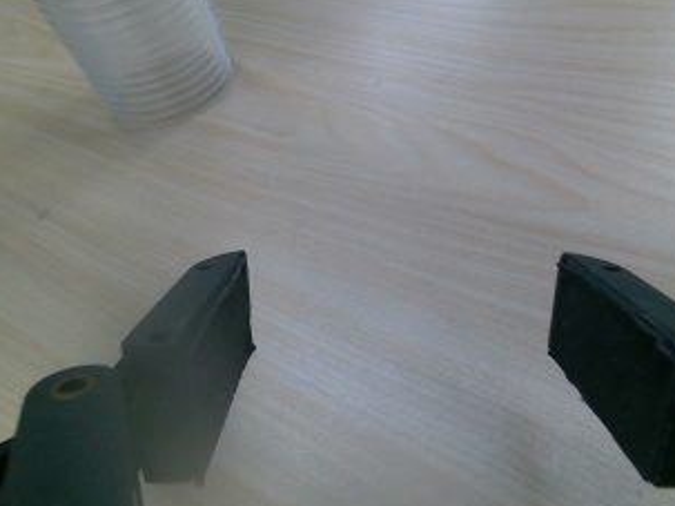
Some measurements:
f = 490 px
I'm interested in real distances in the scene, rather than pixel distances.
The distance separating the spot at (664, 103) and the spot at (424, 148) is roughly 9.8 cm.
Of the spot at (600, 190) and the spot at (108, 208), the one farther from the camera is the spot at (108, 208).
A string stretched from the spot at (108, 208) to the spot at (600, 190) would measure 19.7 cm.
